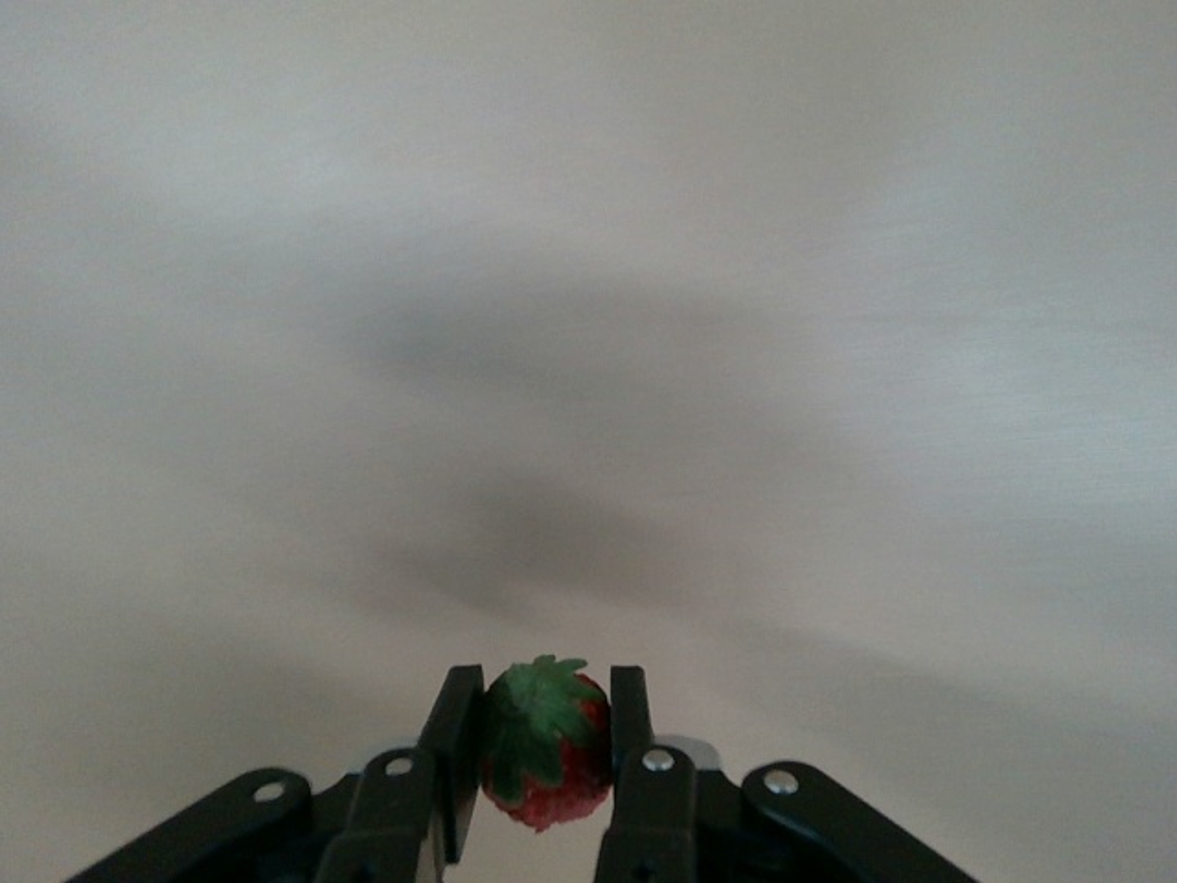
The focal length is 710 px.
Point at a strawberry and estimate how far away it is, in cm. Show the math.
Location: (545, 753)
Opposite edges: (546, 655), (546, 828)
Span in pixels = 828 − 655 = 173 px
Physical span ≈ 3.3 cm
Distance from the camera = focal length × physical span / span in pixels = 710 × 3.3 / 173 = 13.5 cm
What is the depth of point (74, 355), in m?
0.28
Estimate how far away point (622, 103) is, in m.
0.23
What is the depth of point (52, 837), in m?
0.32
